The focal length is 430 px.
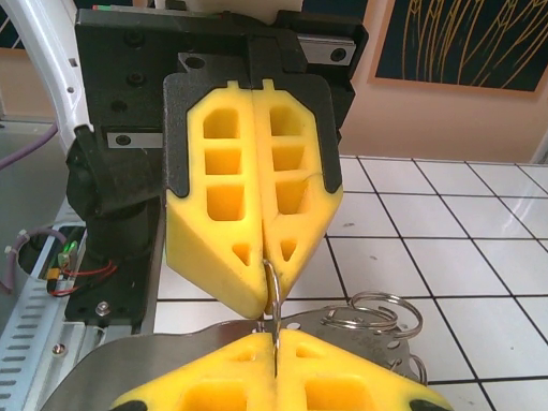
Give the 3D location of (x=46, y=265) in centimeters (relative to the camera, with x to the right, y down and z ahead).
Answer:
(-23.9, 6.3, 43.8)

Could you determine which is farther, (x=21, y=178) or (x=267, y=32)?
(x=21, y=178)

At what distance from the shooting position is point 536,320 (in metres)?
0.464

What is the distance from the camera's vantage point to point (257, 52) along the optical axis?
13.5 cm

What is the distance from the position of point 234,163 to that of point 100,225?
1.031 feet

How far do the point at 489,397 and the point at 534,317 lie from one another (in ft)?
0.447

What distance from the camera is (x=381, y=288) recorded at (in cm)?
47.4

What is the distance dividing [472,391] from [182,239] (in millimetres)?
374

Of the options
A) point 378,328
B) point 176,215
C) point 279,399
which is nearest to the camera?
point 279,399

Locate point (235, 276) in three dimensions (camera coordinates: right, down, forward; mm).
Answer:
(-10, 18, 110)

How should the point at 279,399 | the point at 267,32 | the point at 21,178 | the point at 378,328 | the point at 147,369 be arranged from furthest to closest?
the point at 21,178, the point at 378,328, the point at 147,369, the point at 267,32, the point at 279,399

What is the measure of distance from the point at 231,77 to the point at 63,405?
0.296 metres

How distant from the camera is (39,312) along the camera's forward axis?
0.390m

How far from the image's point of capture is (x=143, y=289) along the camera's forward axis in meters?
0.417

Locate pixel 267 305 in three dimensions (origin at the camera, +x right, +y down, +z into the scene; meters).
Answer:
(-0.002, 0.026, 0.113)

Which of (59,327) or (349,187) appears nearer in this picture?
(59,327)

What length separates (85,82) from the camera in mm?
138

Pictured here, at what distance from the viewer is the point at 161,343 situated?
1.219ft

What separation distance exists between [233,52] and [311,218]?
0.206ft

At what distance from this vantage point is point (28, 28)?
361mm

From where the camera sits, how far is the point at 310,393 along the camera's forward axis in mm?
71

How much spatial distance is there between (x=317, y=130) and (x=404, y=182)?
1.858ft

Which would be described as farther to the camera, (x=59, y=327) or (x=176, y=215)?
(x=59, y=327)
